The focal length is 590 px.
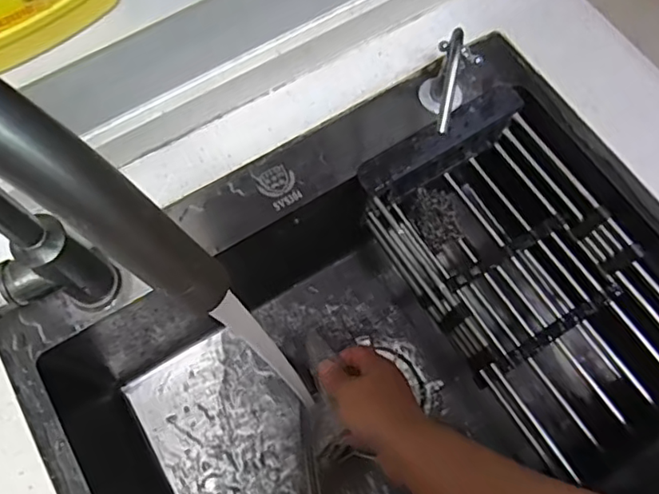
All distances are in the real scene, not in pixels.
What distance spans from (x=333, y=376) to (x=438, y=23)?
0.407m

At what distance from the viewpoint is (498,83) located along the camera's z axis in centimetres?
63.4

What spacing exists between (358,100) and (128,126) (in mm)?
237

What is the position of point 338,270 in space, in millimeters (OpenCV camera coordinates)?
(10, 29, 755)

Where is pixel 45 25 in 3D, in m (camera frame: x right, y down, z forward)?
(-0.221, -0.172, 0.438)

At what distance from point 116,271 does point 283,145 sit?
20.6cm

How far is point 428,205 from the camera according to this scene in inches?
25.21

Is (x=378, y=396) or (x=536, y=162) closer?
(x=378, y=396)

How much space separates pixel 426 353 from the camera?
29.29 inches

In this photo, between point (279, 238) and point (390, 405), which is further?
point (279, 238)

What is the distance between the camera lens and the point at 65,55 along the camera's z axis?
467mm

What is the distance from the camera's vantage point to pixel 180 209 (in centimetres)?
56.1

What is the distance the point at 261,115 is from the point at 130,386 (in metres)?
0.354

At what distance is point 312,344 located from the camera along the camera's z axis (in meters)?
0.519

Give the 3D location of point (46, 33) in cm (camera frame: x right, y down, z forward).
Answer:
(-22.5, -17.0, 44.7)

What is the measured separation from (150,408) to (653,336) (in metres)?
0.543

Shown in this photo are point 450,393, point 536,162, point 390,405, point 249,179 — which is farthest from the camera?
point 450,393

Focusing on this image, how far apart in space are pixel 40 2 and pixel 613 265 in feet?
1.903

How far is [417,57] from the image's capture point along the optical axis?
2.099 ft

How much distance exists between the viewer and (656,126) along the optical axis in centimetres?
60.8

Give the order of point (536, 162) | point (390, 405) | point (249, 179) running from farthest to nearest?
point (536, 162) → point (249, 179) → point (390, 405)

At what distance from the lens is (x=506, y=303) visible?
24.80 inches

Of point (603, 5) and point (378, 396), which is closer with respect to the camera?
point (378, 396)
